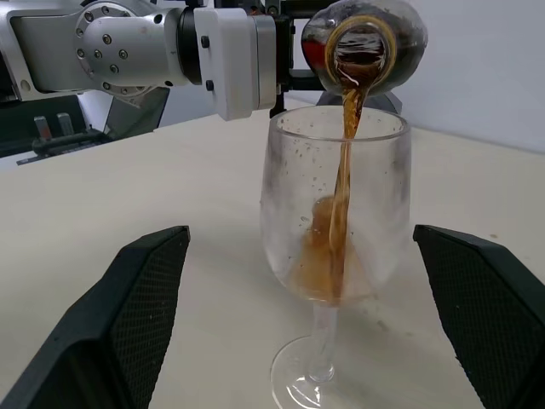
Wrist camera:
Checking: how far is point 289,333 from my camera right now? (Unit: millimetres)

around 247 millimeters

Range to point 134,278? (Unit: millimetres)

around 67 millimeters

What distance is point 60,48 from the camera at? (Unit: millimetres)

around 212 millimeters

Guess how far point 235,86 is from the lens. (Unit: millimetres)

around 178 millimeters

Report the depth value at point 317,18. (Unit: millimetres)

around 145 millimeters

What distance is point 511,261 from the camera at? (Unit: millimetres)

around 73 millimeters

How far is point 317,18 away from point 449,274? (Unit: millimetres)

around 118 millimeters

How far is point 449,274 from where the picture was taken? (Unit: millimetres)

around 85 millimeters

